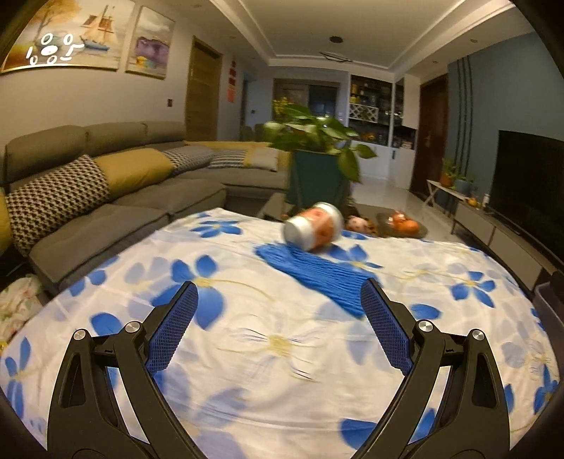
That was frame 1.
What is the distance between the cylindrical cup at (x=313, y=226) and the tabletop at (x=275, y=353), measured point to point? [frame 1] approx 0.2 meters
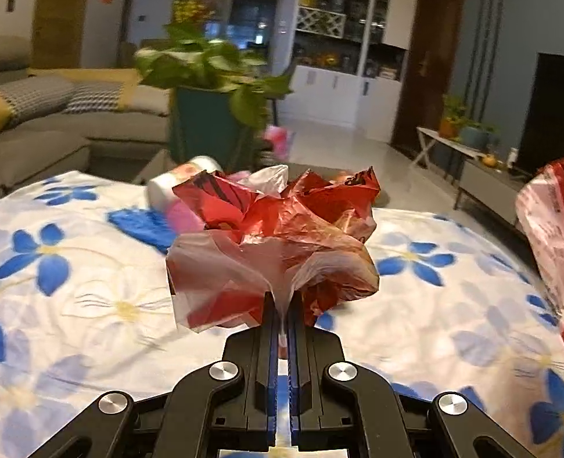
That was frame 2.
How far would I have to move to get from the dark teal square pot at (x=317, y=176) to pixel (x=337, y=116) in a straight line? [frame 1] Somewhere around 4.7 meters.
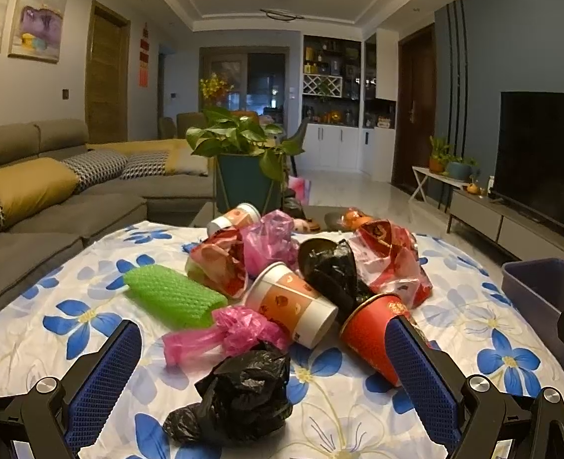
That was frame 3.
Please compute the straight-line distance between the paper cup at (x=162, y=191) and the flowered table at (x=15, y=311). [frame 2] I'd say 0.2 meters.
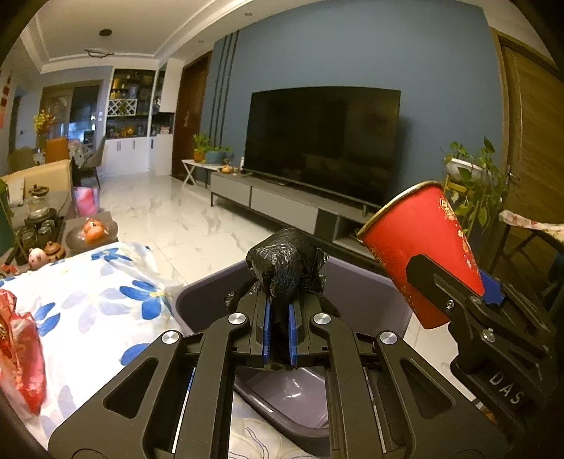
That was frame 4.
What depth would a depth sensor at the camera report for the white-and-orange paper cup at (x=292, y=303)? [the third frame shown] 0.3 meters, roughly.
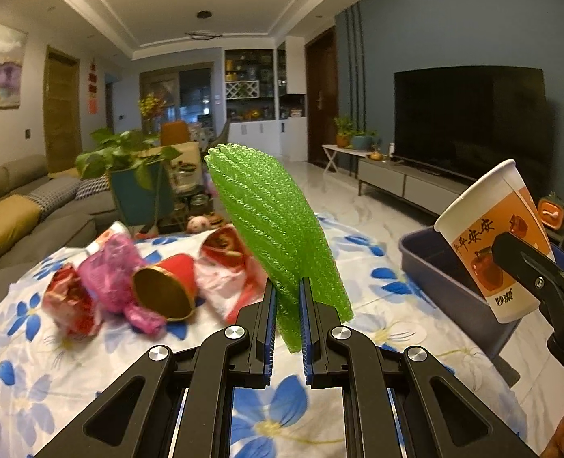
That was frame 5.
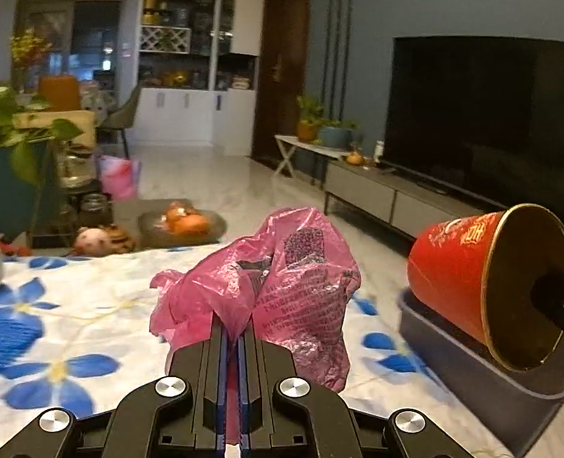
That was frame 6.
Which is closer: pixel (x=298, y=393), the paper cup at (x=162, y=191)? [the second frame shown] Pixel (x=298, y=393) is closer.
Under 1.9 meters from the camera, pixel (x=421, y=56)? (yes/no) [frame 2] no
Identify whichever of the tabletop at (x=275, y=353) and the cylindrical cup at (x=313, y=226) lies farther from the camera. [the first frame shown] The cylindrical cup is farther.
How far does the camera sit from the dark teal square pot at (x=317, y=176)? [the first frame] Roughly 0.5 meters.
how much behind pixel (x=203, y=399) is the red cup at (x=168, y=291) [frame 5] The red cup at (x=168, y=291) is 0.2 meters farther back.
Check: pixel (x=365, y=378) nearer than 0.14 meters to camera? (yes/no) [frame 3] no
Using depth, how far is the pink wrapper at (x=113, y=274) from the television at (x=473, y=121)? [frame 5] Roughly 2.0 meters in a straight line.
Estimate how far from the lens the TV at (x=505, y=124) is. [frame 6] That's 1.5 meters.
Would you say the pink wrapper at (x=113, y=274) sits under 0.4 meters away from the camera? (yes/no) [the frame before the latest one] yes
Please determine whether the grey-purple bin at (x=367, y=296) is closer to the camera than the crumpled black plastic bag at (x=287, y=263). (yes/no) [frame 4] no
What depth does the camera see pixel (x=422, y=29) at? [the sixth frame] Roughly 2.1 meters.
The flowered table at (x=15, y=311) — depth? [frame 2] The flowered table at (x=15, y=311) sits about 0.2 meters away.
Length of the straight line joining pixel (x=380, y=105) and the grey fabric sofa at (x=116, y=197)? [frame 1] It's about 5.1 meters.
